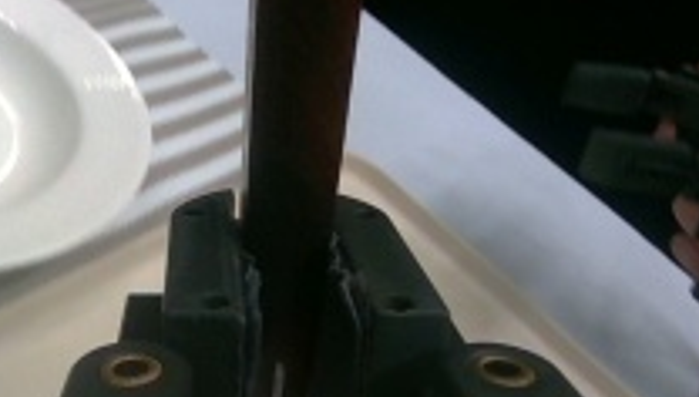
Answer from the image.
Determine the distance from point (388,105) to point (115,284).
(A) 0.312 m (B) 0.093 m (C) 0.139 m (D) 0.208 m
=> (A) 0.312 m
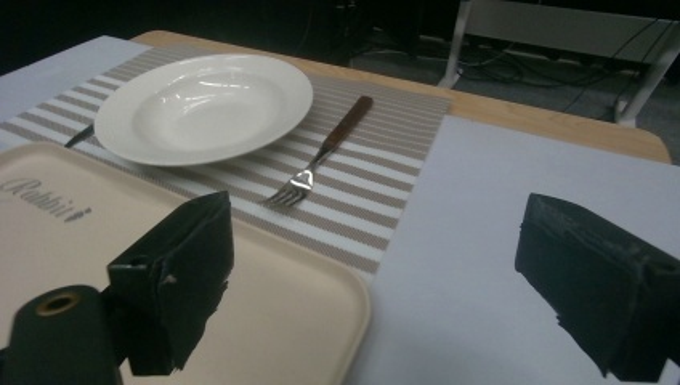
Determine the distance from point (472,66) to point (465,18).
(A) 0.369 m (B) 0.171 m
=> (A) 0.369 m
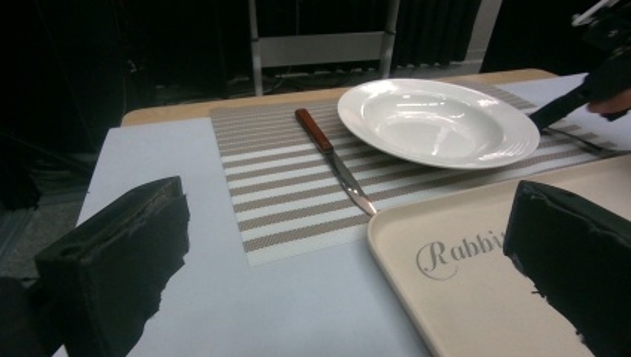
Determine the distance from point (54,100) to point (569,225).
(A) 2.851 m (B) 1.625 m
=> (B) 1.625 m
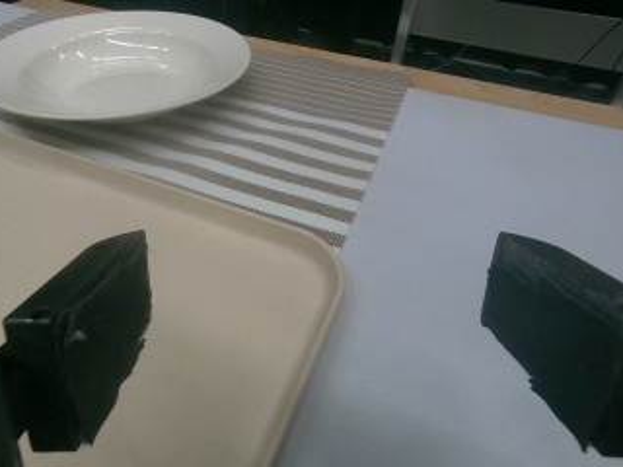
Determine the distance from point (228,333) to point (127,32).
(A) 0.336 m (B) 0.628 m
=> (A) 0.336 m
